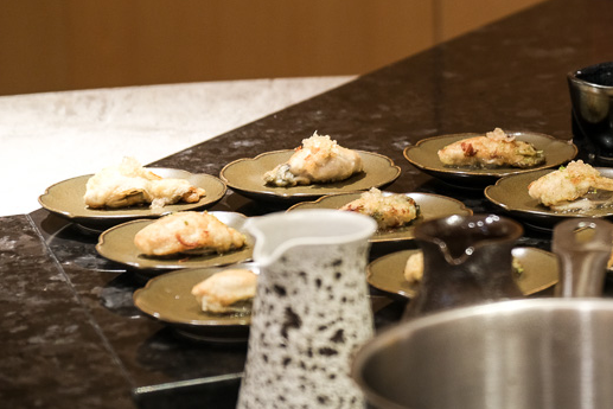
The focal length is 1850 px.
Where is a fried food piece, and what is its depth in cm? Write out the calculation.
Location: (138, 187)
Endpoints: (87, 185), (203, 191)
Apparent span = sqrt((203 - 87)^2 + (191 - 185)^2) = 116 px
Actual span ≈ 8.1 cm
Depth = focal length * actual span / apparent span = 1850 * 8.1 / 116 = 129.2 cm
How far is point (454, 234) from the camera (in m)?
1.04
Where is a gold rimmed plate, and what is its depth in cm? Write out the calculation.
Location: (523, 256)
Endpoints: (368, 274), (557, 269)
Apparent span = sqrt((557 - 368)^2 + (274 - 269)^2) = 189 px
Actual span ≈ 11.8 cm
Depth = focal length * actual span / apparent span = 1850 * 11.8 / 189 = 115.5 cm
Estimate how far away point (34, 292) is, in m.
1.18
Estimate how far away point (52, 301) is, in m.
1.17
